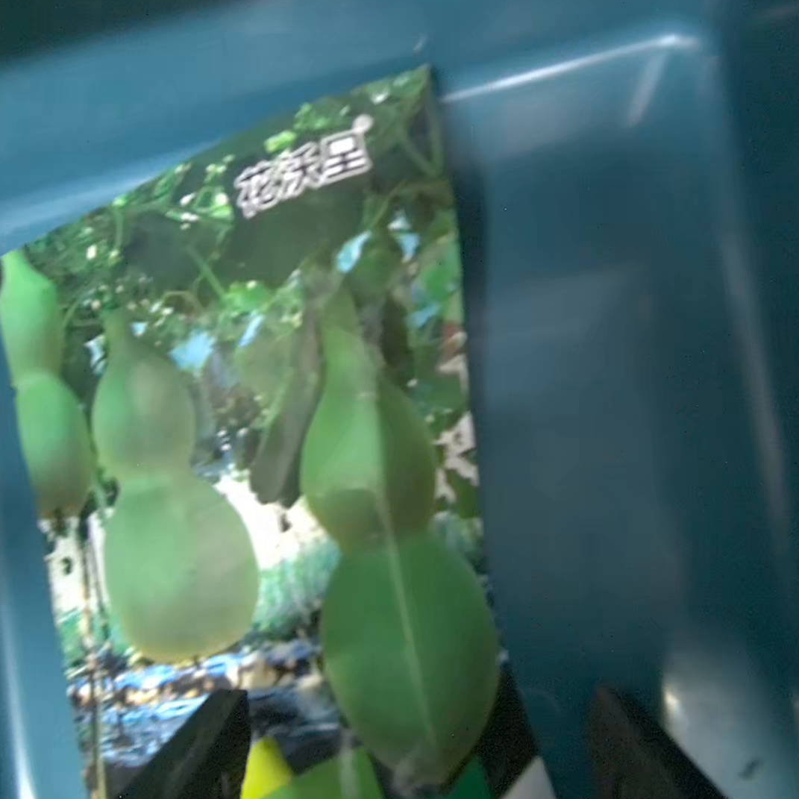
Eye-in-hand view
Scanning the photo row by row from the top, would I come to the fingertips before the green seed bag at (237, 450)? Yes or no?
No
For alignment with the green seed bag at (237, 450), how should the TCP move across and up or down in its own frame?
3.7 centimeters left / 3.8 centimeters up
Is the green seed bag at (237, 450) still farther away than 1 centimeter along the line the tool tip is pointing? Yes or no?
Yes
